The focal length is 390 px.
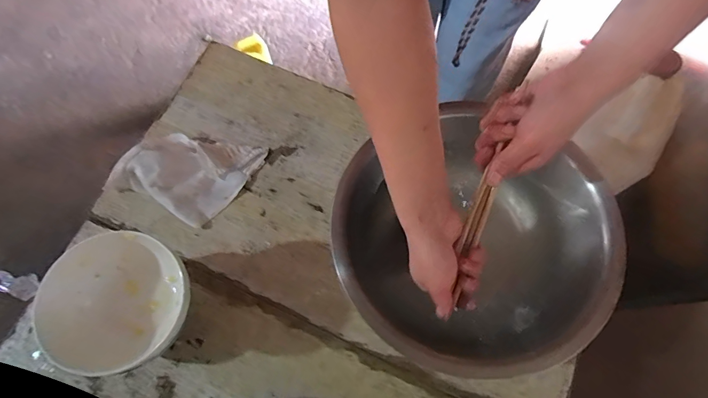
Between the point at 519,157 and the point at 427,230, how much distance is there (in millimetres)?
113

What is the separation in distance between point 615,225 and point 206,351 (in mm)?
523

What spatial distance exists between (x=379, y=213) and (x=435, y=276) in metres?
0.172

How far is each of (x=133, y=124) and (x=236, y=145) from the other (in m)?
0.933

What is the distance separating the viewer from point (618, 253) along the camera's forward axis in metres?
0.431

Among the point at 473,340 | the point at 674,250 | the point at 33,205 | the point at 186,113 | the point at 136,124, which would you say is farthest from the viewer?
the point at 136,124

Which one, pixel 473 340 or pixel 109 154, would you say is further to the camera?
pixel 109 154

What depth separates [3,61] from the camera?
4.298 feet

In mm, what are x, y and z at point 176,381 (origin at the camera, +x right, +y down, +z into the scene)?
(-227, 234, 497)

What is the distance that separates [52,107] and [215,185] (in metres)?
0.944

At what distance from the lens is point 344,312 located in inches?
20.55

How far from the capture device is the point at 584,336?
1.318 ft

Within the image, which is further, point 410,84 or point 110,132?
point 110,132

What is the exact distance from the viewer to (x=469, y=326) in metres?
0.489

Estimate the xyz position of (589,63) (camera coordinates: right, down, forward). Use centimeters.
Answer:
(20.4, -11.7, 33.6)

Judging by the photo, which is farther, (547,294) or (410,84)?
(547,294)

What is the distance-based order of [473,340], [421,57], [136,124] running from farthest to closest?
[136,124]
[473,340]
[421,57]

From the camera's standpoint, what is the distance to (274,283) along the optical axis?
0.534m

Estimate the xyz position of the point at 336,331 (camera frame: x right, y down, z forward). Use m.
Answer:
(-0.023, 0.173, 0.507)

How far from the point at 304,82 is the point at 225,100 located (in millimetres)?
134

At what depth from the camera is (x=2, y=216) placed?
1.124 metres

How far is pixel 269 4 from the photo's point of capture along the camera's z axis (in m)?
1.344

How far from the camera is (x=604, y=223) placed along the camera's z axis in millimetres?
442
